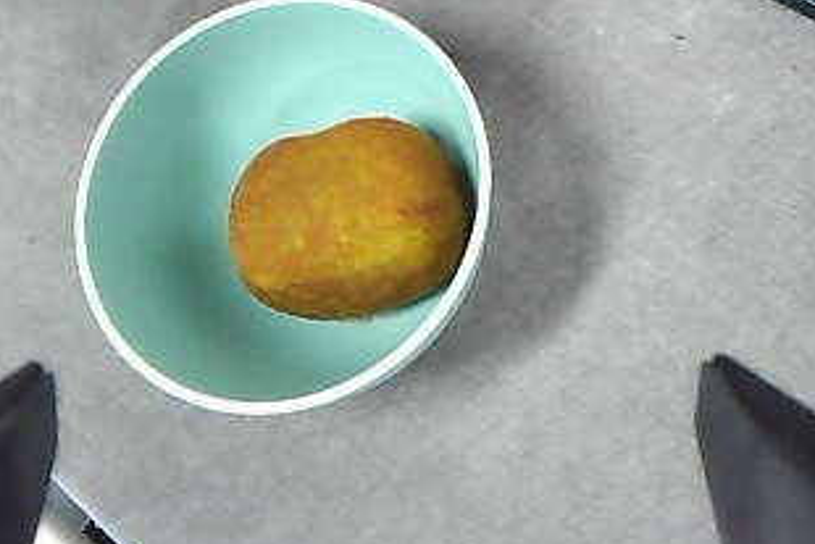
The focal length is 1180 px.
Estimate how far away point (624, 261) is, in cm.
34.8
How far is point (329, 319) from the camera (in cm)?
34.1
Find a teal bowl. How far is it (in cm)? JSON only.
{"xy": [277, 67], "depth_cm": 37.1}
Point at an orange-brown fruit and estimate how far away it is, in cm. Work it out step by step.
Pixel: (345, 224)
Endpoints: (232, 253), (460, 189)
Apparent size = √((460 − 232)² + (253 − 189)²) = 237 px
Actual size ≈ 6.8 cm
Depth = focal length × actual size ÷ apparent size = 1180 × 6.8 ÷ 237 = 33.9 cm
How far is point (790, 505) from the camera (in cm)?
9.9
